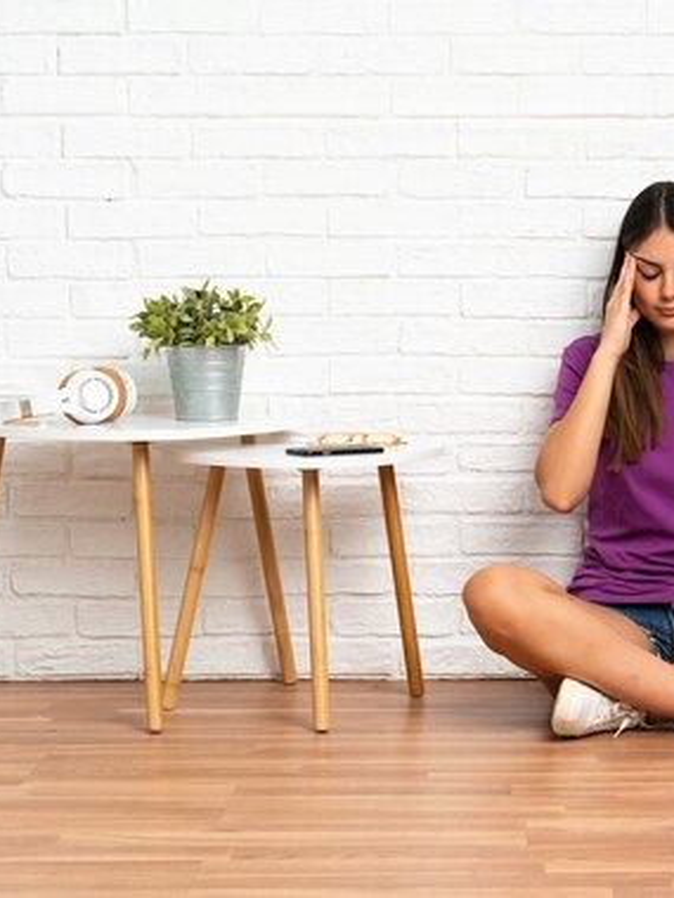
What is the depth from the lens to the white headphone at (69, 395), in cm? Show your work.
Edge pixels: (0, 401), (136, 401)
Physical size across the line of sight ≈ 22.8 cm
Size in the image = 136 - 0 = 136 px
Focal length ≈ 1890 px
Distance = focal length × physical size / size in the image = 1890 × 22.8 / 136 = 316.9 cm
